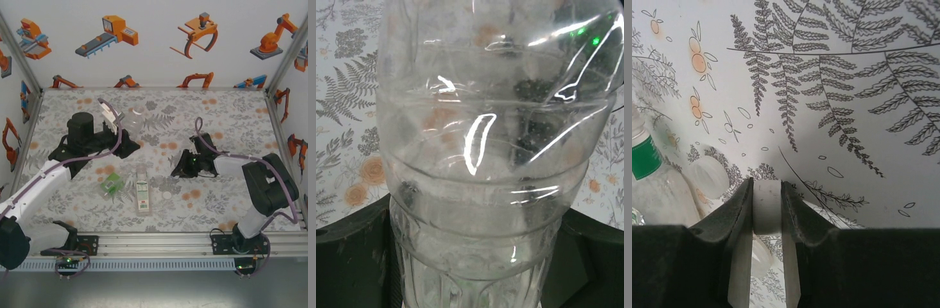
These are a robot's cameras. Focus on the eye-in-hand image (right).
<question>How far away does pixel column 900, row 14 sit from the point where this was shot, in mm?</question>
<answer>78</answer>
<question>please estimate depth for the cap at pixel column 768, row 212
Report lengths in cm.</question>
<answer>13.3</answer>
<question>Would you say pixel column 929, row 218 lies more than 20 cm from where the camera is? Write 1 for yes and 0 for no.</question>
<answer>0</answer>
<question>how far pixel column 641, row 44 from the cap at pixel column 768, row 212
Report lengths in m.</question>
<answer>0.150</answer>
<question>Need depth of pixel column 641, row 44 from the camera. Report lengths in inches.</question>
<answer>6.8</answer>
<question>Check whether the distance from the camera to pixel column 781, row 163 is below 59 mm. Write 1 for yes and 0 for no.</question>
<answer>0</answer>
